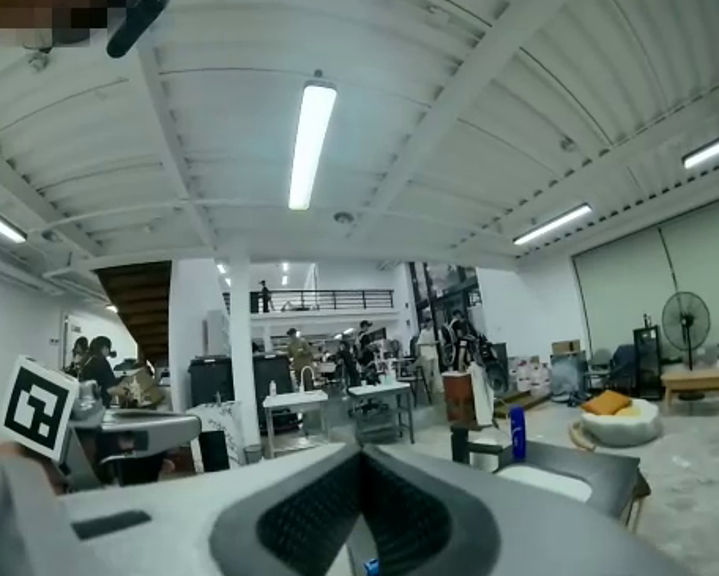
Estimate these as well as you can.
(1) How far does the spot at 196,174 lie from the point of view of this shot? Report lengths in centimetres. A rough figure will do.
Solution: Roughly 193 cm
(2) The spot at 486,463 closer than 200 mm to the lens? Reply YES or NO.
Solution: NO
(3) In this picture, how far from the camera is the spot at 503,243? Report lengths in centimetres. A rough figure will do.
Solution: Roughly 401 cm
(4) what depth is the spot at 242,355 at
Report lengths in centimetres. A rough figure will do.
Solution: Roughly 257 cm
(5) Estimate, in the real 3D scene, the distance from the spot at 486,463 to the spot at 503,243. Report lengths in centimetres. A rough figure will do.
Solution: Roughly 435 cm
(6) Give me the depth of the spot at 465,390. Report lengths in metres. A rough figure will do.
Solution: Roughly 3.12 m
